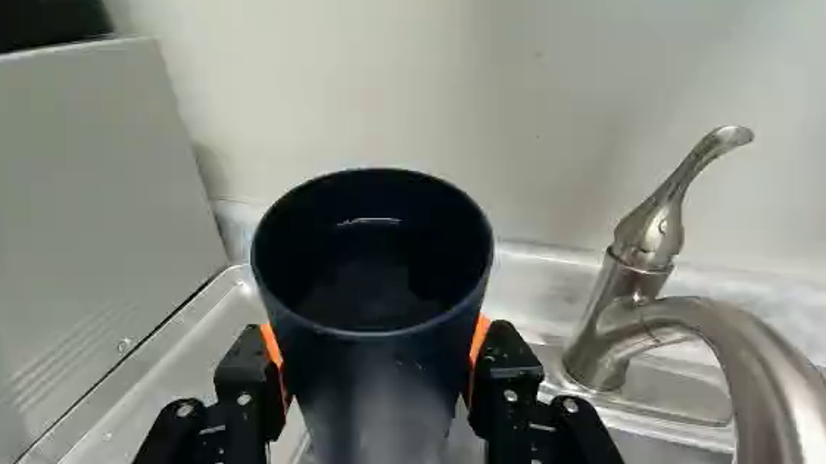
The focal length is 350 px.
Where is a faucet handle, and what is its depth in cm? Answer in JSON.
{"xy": [650, 233], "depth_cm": 27.2}
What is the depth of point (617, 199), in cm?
37.5
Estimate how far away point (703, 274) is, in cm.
37.5
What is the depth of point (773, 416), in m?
0.137
